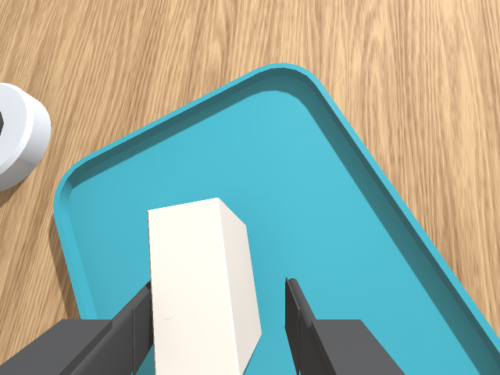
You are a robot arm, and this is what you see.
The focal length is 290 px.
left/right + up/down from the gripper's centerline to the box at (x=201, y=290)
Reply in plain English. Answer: Just 0.7 cm to the left and 1.3 cm up.
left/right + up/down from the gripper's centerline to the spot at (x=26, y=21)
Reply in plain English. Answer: Just 20.1 cm to the left and 20.7 cm up.
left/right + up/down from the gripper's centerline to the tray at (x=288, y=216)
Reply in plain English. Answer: Just 3.8 cm to the right and 3.1 cm up.
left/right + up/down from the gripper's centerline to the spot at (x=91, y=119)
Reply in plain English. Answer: Just 11.7 cm to the left and 10.4 cm up.
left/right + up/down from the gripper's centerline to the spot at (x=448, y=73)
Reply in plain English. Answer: Just 15.3 cm to the right and 13.0 cm up.
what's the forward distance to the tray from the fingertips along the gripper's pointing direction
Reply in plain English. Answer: Close to 6.2 cm.
